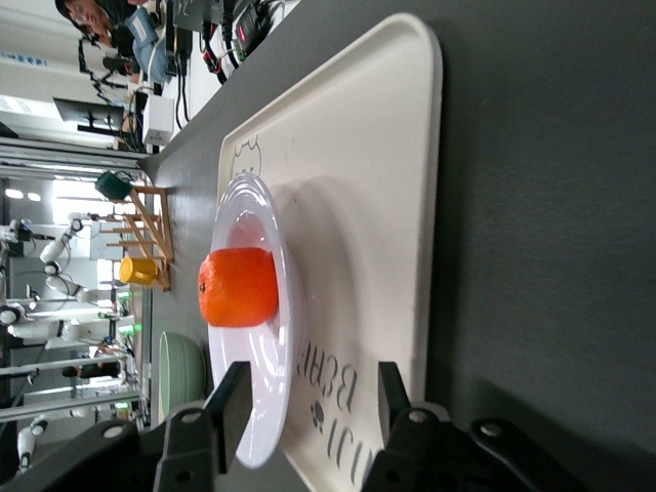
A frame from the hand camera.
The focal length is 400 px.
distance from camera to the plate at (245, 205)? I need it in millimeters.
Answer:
309 millimeters.
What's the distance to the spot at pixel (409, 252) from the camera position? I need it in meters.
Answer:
0.184 meters.
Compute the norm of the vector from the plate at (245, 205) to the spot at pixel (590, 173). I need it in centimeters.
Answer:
24.0 centimeters.
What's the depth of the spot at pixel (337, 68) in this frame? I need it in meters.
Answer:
0.238 meters.
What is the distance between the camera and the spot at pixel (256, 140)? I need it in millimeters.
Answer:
383 millimeters.
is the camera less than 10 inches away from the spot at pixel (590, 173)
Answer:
Yes.
